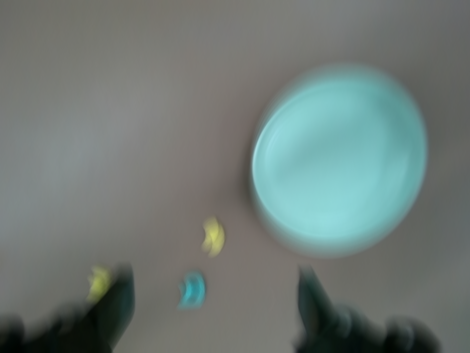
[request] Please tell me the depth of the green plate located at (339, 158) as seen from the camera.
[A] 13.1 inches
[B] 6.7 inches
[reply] A
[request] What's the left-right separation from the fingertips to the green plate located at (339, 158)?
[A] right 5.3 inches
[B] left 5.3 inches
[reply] A
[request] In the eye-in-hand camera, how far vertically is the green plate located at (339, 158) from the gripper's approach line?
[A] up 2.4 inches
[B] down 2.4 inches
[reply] A
